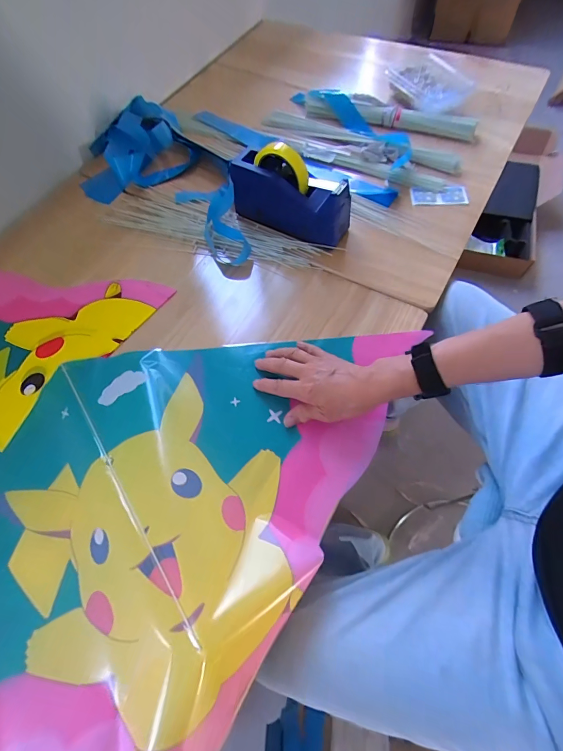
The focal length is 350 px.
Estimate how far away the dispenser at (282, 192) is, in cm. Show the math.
Opposite edges: (229, 166), (350, 215)
Actual size: about 21.9 cm
Size in the image = sqrt((350 - 229)^2 + (215 - 166)^2) = 131 px
Distance from the camera = focal length * actual size / size in the image = 350 * 21.9 / 131 = 58.5 cm
